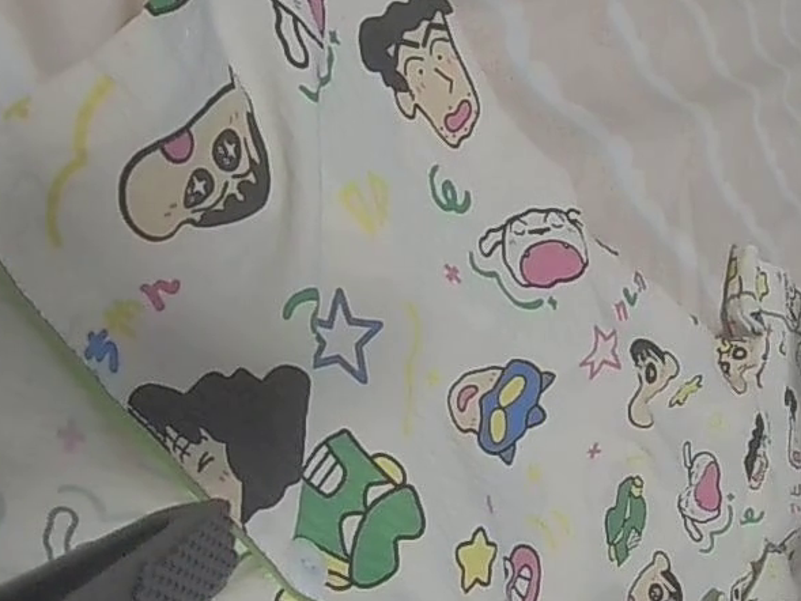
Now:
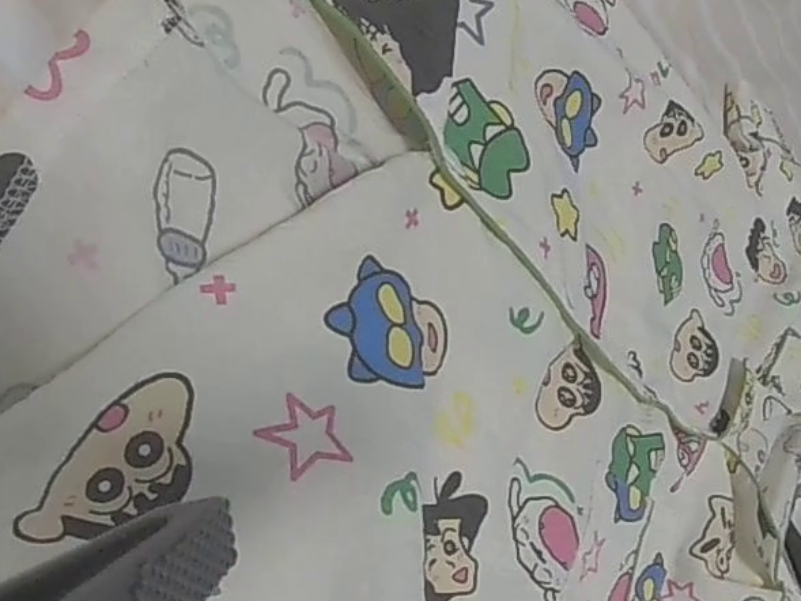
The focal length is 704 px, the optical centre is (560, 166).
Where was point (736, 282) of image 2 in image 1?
[720, 502]
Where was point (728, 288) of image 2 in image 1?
[709, 515]
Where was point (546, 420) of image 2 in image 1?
out of view
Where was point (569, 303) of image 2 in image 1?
out of view
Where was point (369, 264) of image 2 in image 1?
out of view
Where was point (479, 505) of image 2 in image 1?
out of view
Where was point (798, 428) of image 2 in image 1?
out of view
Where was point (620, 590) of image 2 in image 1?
out of view
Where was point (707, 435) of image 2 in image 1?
out of view
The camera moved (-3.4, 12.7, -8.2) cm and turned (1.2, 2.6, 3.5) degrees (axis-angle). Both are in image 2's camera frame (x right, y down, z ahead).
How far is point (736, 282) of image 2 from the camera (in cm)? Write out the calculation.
In image 1: (720, 502)
Lens distortion: too large to triangulate
Depth ≈ 47.8 cm
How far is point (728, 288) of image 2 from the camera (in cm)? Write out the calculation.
In image 1: (709, 515)
Lens distortion: too large to triangulate
Depth ≈ 46.9 cm
